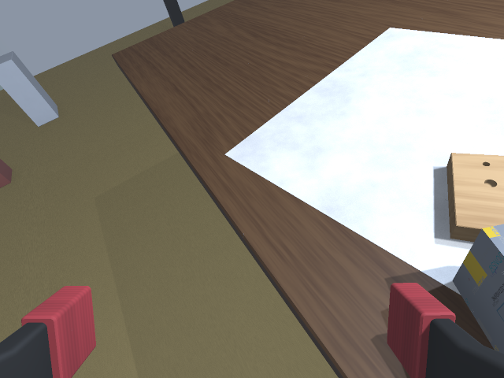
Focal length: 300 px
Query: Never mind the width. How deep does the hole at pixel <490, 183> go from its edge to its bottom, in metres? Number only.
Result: 0.004
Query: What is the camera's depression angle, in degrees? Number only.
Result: 45
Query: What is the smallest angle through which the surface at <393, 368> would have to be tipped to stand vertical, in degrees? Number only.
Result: 90
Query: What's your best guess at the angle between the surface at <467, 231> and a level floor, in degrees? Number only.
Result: 90
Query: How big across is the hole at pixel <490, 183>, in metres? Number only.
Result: 0.008
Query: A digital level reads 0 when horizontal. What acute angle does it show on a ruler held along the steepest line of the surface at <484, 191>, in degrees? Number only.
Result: 0
